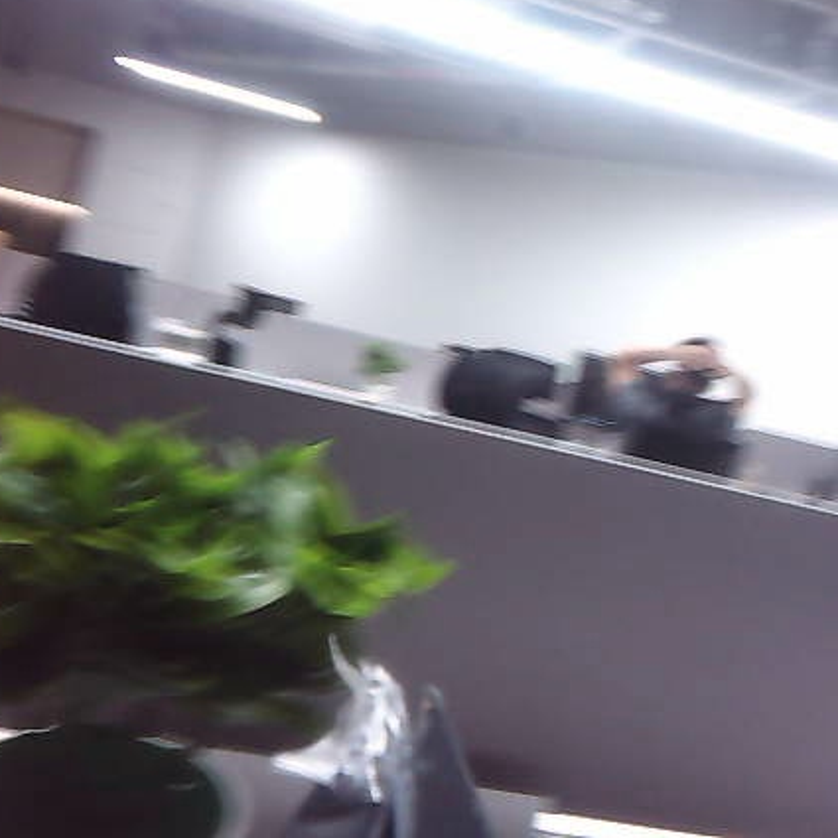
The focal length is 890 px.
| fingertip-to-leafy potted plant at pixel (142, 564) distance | 32 cm |
